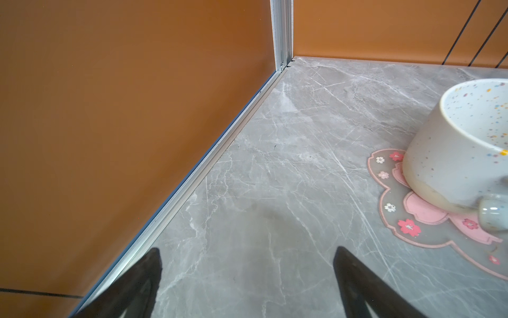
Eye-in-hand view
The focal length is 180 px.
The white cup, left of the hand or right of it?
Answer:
Right.
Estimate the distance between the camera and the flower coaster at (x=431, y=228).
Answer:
18.4 cm.
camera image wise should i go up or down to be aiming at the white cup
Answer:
Up.
